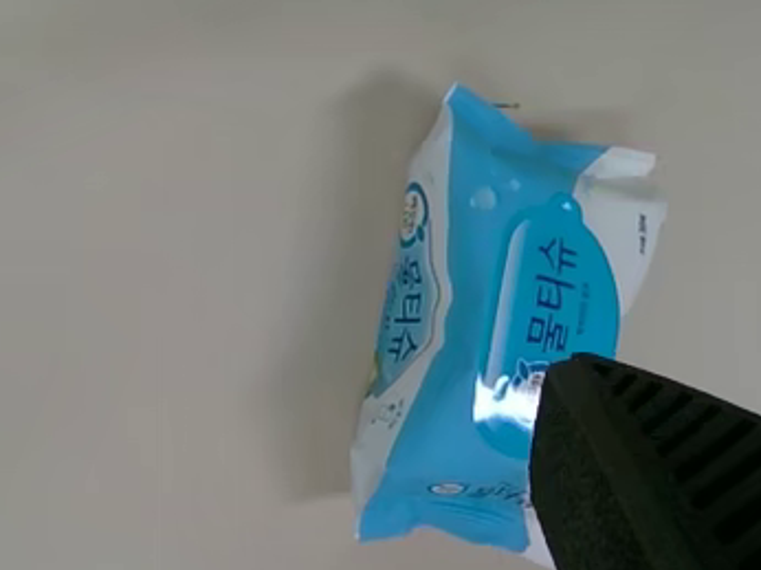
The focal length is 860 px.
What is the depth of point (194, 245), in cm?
29.2
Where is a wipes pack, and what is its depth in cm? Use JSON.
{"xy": [502, 329], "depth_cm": 25.7}
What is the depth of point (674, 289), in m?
0.330
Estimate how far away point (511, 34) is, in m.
0.322
